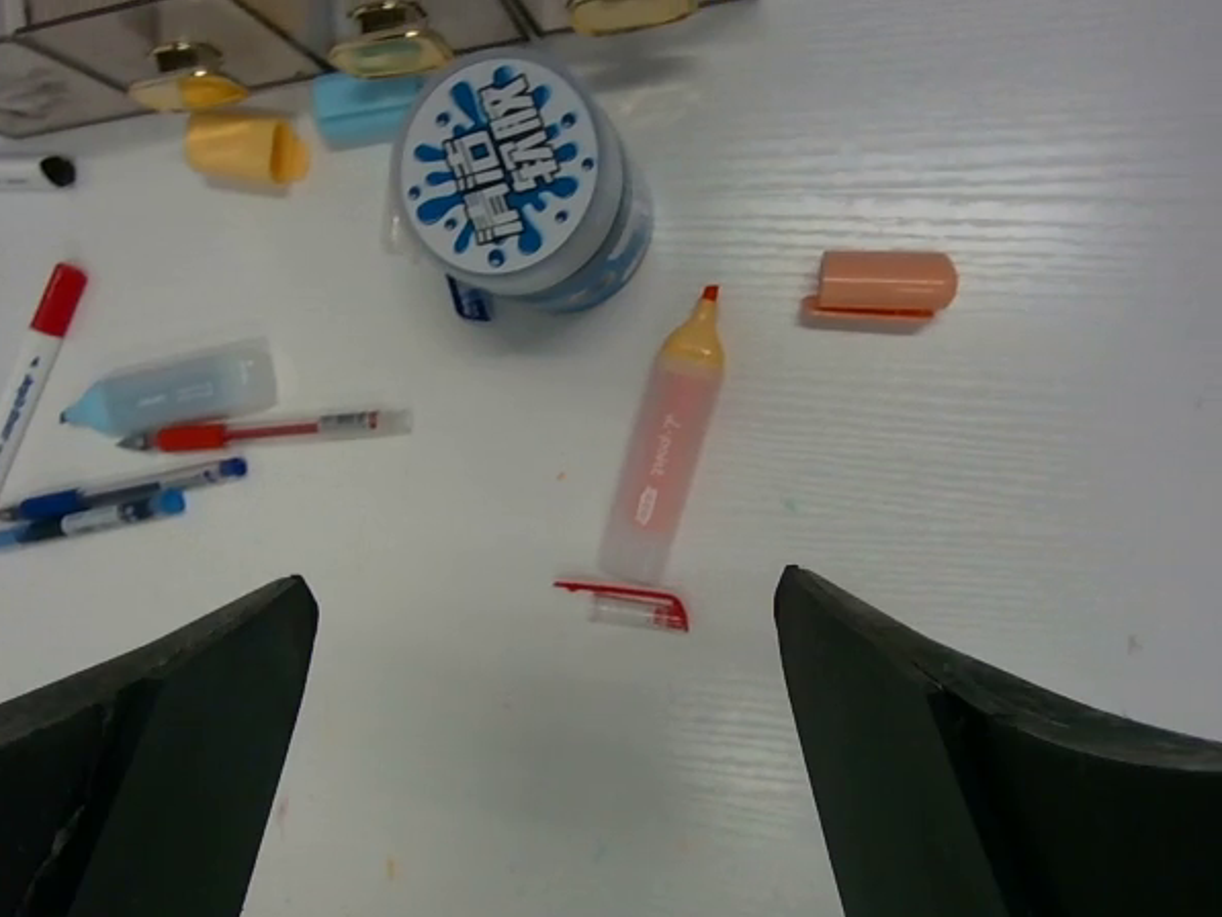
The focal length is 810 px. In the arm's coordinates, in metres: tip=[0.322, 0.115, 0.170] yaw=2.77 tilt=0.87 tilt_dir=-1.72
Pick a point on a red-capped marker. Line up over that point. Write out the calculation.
Red-capped marker: pixel (50, 324)
Spot straight below the gripper: (662, 531)
Error right in the image ≈ -0.258 m
Error up in the image ≈ 0.087 m
Image right, in the arm's axes = (cos(yaw), sin(yaw)) = (cos(2.77), sin(2.77)) = (-0.932, 0.363)
Image up, in the arm's axes = (-sin(yaw), cos(yaw)) = (-0.363, -0.932)
Move = error right × image right + error up × image up = -0.258 × (-0.932, 0.363) + 0.087 × (-0.363, -0.932) = (0.209, -0.175) m
New position = tip + move = (0.322, 0.115) + (0.209, -0.175) = (0.531, -0.060) m
Length of the move = √(0.209² + (-0.175)²) = 0.273 m
Already lined up (within 0.02 m)? 0.273 ≥ 0.02, so no
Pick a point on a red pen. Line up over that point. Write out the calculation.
Red pen: pixel (201, 437)
Spot straight below the gripper: (662, 531)
Error right in the image ≈ -0.186 m
Error up in the image ≈ 0.038 m
Image right, in the arm's axes = (cos(yaw), sin(yaw)) = (cos(2.77), sin(2.77)) = (-0.932, 0.363)
Image up, in the arm's axes = (-sin(yaw), cos(yaw)) = (-0.363, -0.932)
Move = error right × image right + error up × image up = -0.186 × (-0.932, 0.363) + 0.038 × (-0.363, -0.932) = (0.160, -0.103) m
New position = tip + move = (0.322, 0.115) + (0.160, -0.103) = (0.482, 0.012) m
Length of the move = √(0.160² + (-0.103)²) = 0.190 m
Already lined up (within 0.02 m)? 0.190 ≥ 0.02, so no
